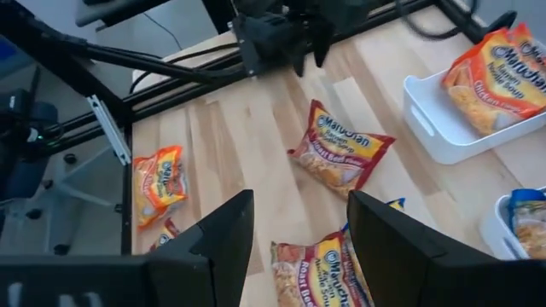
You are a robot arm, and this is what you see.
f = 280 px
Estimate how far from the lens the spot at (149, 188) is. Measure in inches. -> 19.4 inches
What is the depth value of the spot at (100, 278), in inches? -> 1.4 inches
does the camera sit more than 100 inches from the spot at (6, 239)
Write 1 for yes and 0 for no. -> 0
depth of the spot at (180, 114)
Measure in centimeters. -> 62.1 centimeters
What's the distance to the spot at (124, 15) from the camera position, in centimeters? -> 83.7 centimeters
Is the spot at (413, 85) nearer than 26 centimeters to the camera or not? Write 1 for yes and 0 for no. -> 0
